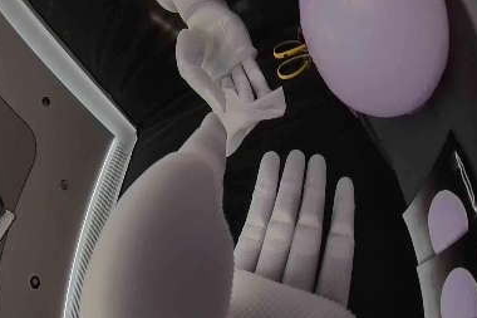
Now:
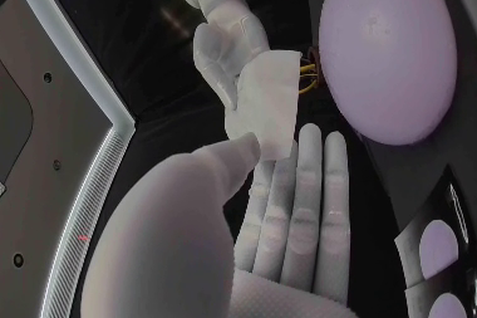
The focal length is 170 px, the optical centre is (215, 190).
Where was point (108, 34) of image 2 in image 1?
[100, 49]
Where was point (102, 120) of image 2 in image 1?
[103, 133]
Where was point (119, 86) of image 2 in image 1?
[117, 97]
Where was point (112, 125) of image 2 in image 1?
[114, 136]
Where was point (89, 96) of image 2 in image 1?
[88, 112]
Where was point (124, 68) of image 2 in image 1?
[120, 79]
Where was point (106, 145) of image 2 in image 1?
[109, 157]
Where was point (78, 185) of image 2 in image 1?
[86, 201]
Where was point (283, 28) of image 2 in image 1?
[272, 13]
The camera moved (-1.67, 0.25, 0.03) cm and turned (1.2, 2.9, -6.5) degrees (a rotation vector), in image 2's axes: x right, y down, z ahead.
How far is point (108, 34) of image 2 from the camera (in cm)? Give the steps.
Match in image 1: (100, 49)
Lens distortion: too large to triangulate
Depth ~ 102.6 cm
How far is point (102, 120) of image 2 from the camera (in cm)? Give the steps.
Match in image 1: (103, 133)
Lens distortion: too large to triangulate
Depth ~ 135.2 cm
